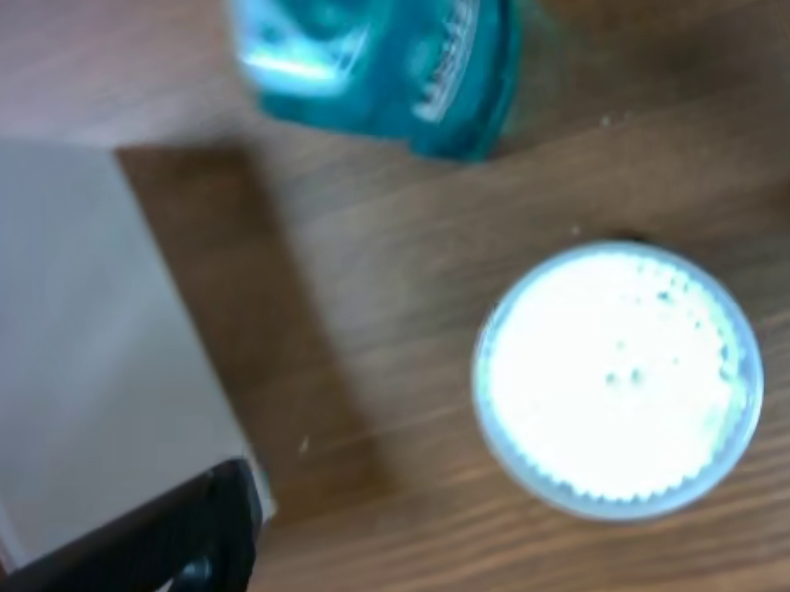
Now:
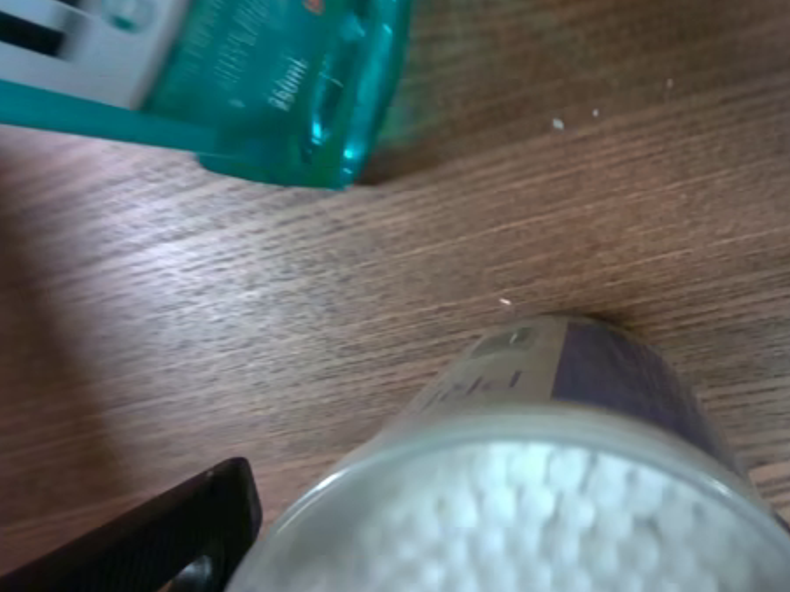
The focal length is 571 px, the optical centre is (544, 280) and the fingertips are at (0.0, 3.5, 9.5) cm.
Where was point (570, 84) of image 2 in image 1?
[612, 97]
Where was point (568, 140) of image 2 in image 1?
[611, 131]
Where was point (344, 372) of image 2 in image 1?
[475, 278]
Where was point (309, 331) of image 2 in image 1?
[450, 254]
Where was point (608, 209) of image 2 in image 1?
[636, 171]
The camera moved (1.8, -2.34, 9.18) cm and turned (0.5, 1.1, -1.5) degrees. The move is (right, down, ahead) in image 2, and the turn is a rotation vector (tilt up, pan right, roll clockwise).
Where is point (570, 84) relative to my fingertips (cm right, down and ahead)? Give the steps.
Match in image 1: (612, 97)
Lens distortion: small
With the camera's turn undone = (612, 97) rotated by (-0.5, -1.1, 1.5) degrees = (605, 105)
Shift in x = 605 - 570 = 35 px
Pixels from centre = 605 - 544 = 61 px
Depth = (focal length * move right - pixels from centre * move ahead) / shift = (571 * 1.8 - 61 * 9.18) / 35 = (1027.8 - 559.98) / 35 = 467.82 / 35 = 13.4 cm
Right of the camera = (x - centre x) * depth / focal length = (570 - 544) * 13.4 / 571 = 0.6 cm
Down from the camera = (y - centre y) * depth / focal length = (84 - 280) * 13.4 / 571 = -4.6 cm
From the fingertips = (right, down, depth) - fingertips = (0.6, -4.6, 13.4) - (0.0, 3.5, 9.5) = (0.6, -8.1, 3.9) cm
Between the fingers? no
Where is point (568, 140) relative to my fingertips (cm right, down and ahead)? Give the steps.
Match in image 1: (611, 131)
Lens distortion: small
With the camera's turn undone = (611, 131) rotated by (-0.5, -1.1, 1.5) degrees = (604, 138)
Shift in x = 604 - 568 = 36 px
Pixels from centre = 604 - 544 = 60 px
Depth = (focal length * move right - pixels from centre * move ahead) / shift = (571 * 1.8 - 60 * 9.18) / 36 = (1027.8 - 550.8) / 36 = 477 / 36 = 13.2 cm
Right of the camera = (x - centre x) * depth / focal length = (568 - 544) * 13.2 / 571 = 0.6 cm
Down from the camera = (y - centre y) * depth / focal length = (140 - 280) * 13.2 / 571 = -3.2 cm
From the fingertips = (right, down, depth) - fingertips = (0.6, -3.2, 13.2) - (0.0, 3.5, 9.5) = (0.6, -6.7, 3.7) cm
Between the fingers? no
